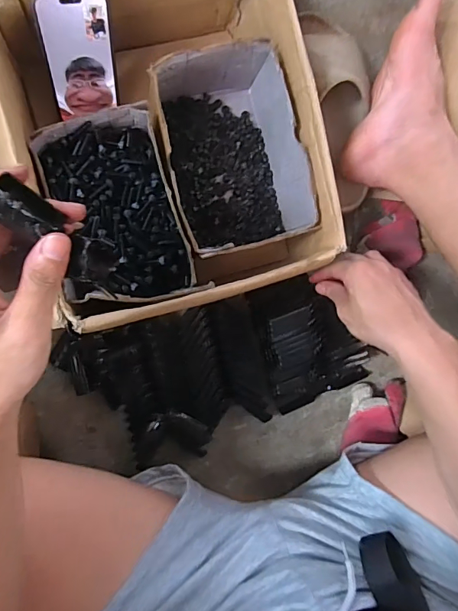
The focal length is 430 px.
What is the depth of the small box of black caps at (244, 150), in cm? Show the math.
Endpoints: (205, 48), (257, 243)
True size ≈ 23.1 cm
Size in pixels = √((257 - 205)² + (243 - 48)²) = 202 px
Depth = focal length · true size / size in pixels = 430 · 23.1 / 202 = 49.2 cm
